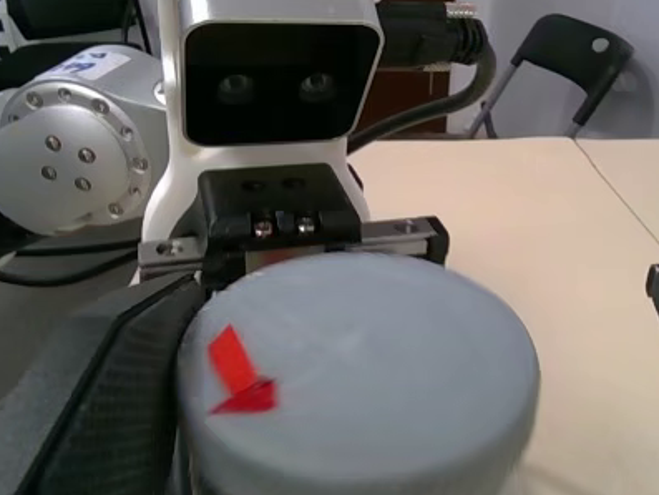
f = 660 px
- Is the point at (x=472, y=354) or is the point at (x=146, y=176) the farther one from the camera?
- the point at (x=146, y=176)
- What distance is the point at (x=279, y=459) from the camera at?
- 7.1 cm
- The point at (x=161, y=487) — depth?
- 8.0 cm
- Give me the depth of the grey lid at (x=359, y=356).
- 8.2 cm
